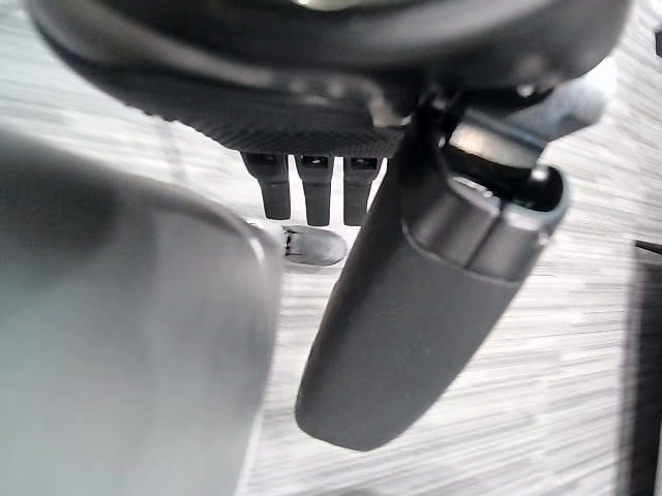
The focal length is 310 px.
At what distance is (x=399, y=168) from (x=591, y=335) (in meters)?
1.123

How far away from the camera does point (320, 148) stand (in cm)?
7.7

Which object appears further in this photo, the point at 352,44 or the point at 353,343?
the point at 353,343

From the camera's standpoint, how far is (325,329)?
7.0cm

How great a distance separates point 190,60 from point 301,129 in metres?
0.023

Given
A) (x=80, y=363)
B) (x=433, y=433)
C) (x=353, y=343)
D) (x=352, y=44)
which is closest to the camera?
(x=352, y=44)

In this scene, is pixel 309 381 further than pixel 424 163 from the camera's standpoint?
Yes

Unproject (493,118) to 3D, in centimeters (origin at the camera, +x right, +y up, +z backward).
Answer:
(2.4, 2.3, -5.2)

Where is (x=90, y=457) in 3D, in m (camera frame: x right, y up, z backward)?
(-0.131, -0.101, -0.159)

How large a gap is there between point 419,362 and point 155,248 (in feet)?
0.549

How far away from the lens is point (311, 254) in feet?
1.754

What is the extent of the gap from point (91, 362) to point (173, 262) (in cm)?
6.1

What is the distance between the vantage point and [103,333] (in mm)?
152

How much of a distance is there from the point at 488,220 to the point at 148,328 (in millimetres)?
176

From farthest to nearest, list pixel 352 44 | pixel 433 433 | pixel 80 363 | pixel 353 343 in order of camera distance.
1. pixel 433 433
2. pixel 80 363
3. pixel 353 343
4. pixel 352 44

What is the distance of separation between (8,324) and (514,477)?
3.367ft

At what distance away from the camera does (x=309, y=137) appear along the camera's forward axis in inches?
2.83

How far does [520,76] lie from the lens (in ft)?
0.160

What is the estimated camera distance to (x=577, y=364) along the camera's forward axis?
34.77 inches

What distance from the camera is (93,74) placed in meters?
0.051

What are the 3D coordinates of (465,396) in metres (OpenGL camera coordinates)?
(0.280, -0.318, -0.733)

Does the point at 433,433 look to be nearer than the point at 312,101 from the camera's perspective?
No

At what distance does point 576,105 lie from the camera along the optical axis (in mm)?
52
